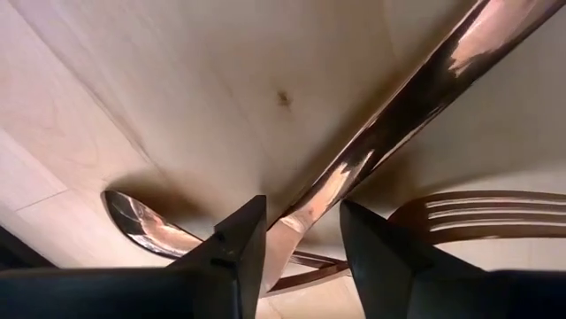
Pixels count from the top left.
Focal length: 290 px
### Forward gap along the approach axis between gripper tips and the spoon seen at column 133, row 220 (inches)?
0.3 in

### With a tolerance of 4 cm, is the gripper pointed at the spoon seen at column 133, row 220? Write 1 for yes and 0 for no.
0

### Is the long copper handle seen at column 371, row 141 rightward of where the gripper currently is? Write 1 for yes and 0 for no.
1

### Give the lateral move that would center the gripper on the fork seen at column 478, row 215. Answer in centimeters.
5.3 cm to the right

